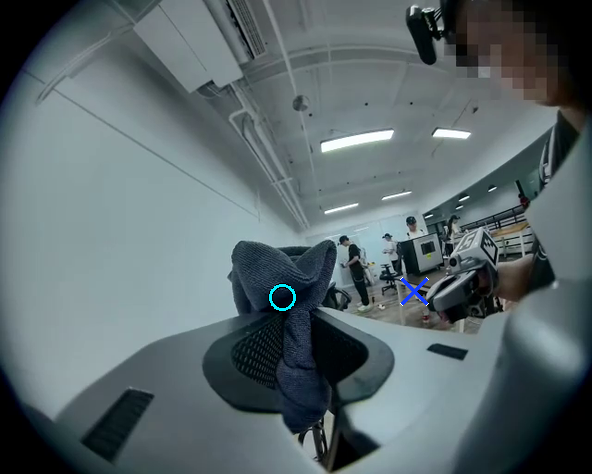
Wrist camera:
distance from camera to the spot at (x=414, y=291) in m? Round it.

2.6 metres

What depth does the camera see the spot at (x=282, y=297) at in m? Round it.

0.1 metres

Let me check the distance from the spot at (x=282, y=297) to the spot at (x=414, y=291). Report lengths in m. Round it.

3.9 metres

